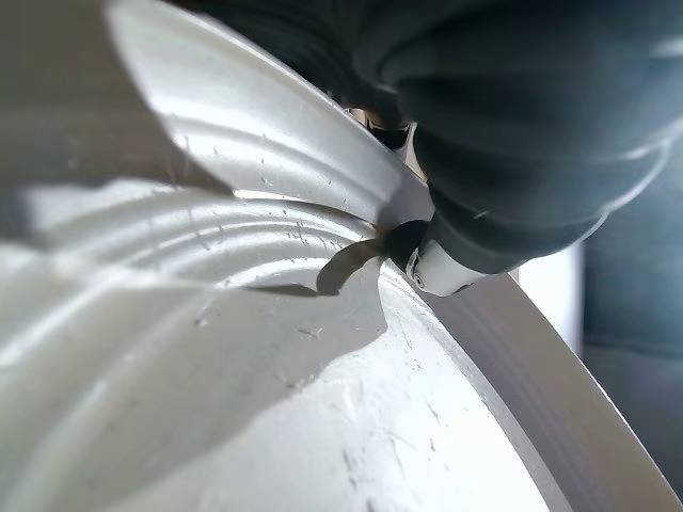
Q1. Depth to the surface at <125, 56>, please.
A1. Depth: 2.7 in.

Q2. Depth to the surface at <215, 339>, please.
A2. Depth: 3.0 in.

Q3. Depth to the surface at <27, 265>, please.
A3. Depth: 2.2 in.

Q4. Depth to the surface at <543, 180>, please.
A4. Depth: 1.8 in.

